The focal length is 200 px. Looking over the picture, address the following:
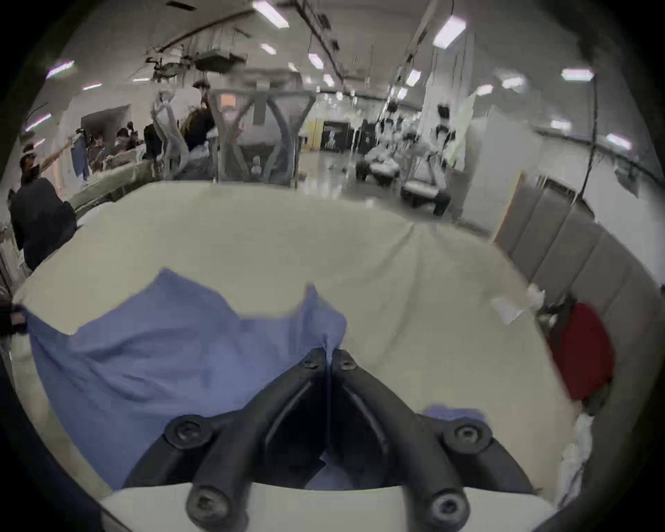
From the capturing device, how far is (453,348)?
275 mm

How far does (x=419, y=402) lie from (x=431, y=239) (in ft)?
1.715

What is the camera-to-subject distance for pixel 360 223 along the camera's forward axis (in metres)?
0.602

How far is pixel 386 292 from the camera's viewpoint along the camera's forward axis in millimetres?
365

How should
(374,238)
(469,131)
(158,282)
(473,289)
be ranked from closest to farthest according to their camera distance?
1. (158,282)
2. (473,289)
3. (374,238)
4. (469,131)

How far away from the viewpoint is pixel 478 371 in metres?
0.238

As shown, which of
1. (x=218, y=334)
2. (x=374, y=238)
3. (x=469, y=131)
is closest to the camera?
(x=218, y=334)

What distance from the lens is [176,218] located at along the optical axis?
0.485m

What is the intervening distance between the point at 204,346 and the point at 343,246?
0.364 m

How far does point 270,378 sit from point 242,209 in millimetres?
534

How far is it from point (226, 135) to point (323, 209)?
0.692 metres

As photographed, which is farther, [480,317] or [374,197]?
[374,197]

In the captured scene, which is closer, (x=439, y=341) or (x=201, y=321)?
(x=201, y=321)

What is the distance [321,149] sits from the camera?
5991 millimetres

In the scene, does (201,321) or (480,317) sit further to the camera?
(480,317)

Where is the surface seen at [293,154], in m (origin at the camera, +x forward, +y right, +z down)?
(1.013, -0.228, -0.646)

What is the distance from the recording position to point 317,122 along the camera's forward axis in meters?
5.499

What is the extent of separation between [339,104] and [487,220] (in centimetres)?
598.4

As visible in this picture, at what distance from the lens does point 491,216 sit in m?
2.200

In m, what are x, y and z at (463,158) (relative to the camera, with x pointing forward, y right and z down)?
(2.361, 2.073, -1.706)

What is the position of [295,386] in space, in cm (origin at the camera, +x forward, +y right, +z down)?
(7.5, -1.6, 5.2)

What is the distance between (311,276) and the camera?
1.217ft

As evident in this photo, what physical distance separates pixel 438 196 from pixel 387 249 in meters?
2.315
